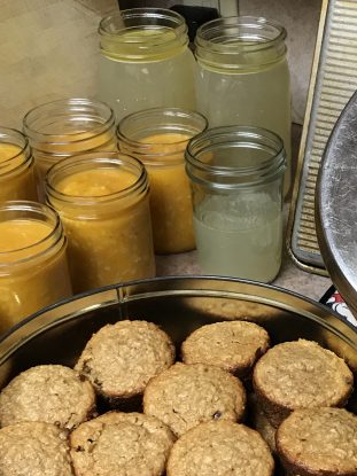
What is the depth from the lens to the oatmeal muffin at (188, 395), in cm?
78.2
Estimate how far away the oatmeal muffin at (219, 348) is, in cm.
82.5
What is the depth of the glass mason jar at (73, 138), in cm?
101.6
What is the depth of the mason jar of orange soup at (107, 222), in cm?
94.0
